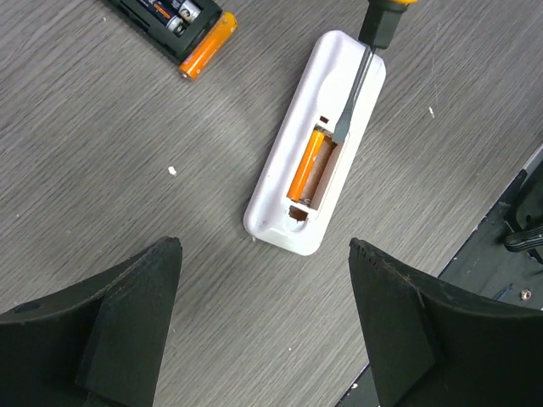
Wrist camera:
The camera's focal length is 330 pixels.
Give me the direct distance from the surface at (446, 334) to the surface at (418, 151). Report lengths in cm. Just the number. 19.6
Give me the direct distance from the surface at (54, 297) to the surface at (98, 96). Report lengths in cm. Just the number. 12.5
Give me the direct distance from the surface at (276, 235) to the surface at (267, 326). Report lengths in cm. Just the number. 6.4
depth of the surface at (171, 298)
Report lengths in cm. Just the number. 13.5
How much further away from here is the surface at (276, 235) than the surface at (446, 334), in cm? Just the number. 12.1
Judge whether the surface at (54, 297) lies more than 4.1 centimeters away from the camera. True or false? true
